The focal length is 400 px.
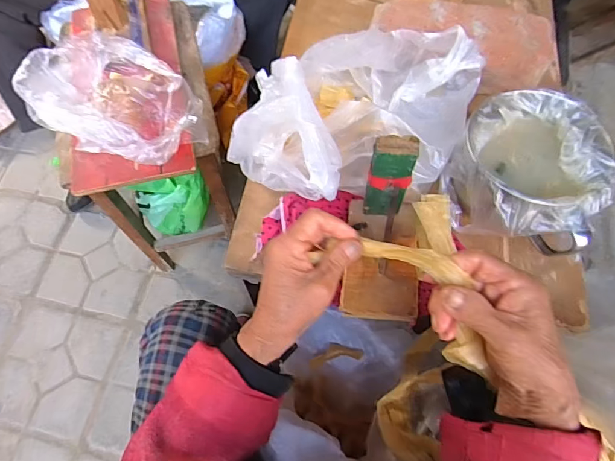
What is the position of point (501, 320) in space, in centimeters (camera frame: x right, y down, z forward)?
(13.4, 6.2, 28.7)

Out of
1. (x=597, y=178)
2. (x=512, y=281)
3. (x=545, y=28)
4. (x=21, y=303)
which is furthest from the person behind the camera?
(x=21, y=303)

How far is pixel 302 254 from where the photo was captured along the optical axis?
337mm

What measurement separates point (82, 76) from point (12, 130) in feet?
2.36

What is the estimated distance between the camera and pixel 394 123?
423 mm

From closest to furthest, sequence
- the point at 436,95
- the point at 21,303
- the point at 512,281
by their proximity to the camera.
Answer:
the point at 512,281 < the point at 436,95 < the point at 21,303

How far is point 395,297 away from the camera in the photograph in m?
0.43

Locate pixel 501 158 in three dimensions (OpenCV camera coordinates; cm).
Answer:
(20.5, -7.7, 44.1)

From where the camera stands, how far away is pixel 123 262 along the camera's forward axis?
0.95 meters

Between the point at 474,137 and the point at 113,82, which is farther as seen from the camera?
the point at 113,82

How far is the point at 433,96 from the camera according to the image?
1.599 ft

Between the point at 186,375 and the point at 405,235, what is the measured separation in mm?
271

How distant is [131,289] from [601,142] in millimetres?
895

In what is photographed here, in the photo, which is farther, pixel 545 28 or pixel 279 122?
pixel 545 28

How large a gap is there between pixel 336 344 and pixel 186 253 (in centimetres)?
51.5

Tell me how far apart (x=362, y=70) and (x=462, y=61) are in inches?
5.20

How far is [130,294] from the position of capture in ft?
3.02

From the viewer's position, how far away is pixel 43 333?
0.87 meters

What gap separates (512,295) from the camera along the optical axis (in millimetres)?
295

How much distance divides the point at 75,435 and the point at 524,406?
0.84m

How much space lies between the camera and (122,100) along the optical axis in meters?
0.51

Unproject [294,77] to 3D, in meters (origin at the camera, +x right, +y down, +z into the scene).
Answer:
(-0.012, -0.137, 0.363)

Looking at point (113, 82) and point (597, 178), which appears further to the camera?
point (113, 82)
